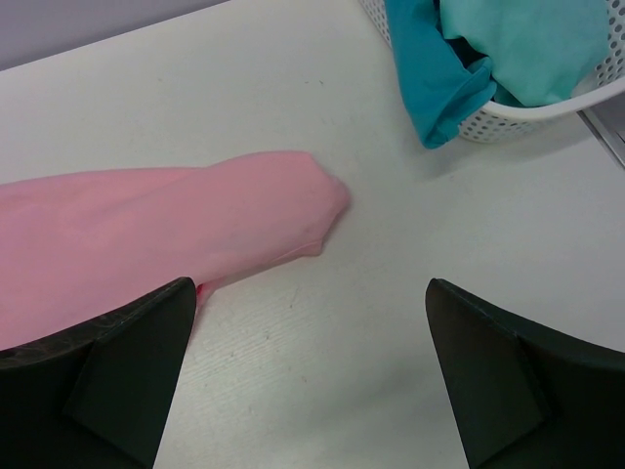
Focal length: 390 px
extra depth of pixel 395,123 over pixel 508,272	6 centimeters
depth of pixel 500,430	9 centimeters
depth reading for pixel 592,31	38 centimeters
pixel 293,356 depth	36 centimeters
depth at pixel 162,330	12 centimeters
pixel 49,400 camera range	7 centimeters
